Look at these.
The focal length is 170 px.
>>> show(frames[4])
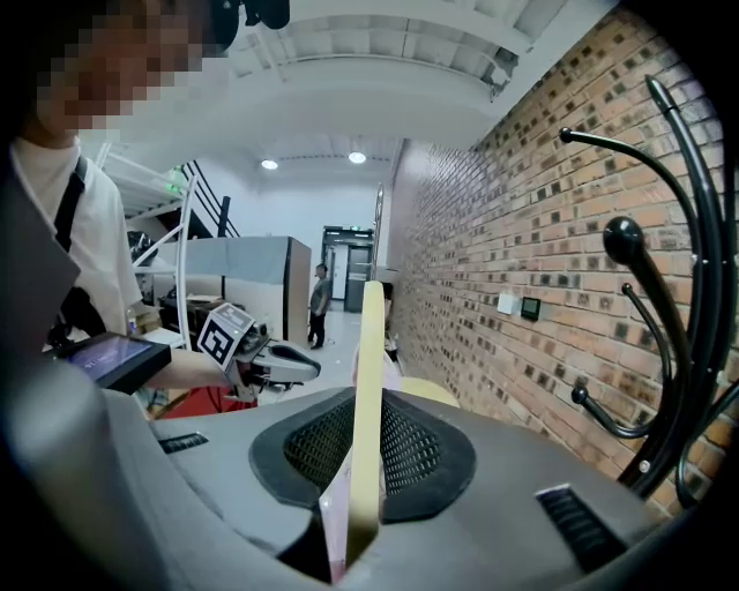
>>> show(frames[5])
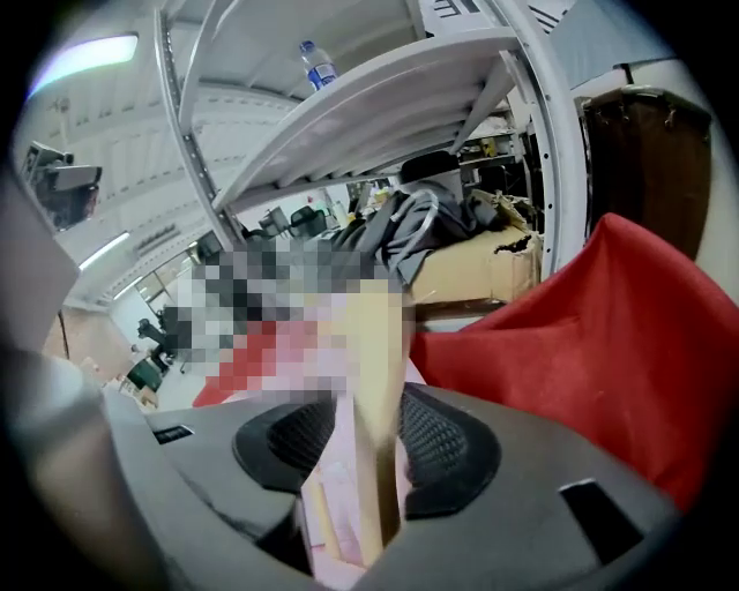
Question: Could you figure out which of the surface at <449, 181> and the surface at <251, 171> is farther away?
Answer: the surface at <449, 181>

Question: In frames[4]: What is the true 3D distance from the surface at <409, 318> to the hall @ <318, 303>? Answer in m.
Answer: approximately 1.80 meters

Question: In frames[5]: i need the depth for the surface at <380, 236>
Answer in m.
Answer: approximately 0.26 meters

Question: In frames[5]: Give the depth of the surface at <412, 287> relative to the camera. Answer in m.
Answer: approximately 0.26 meters

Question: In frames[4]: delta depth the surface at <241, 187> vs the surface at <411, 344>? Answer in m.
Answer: approximately 2.50 meters

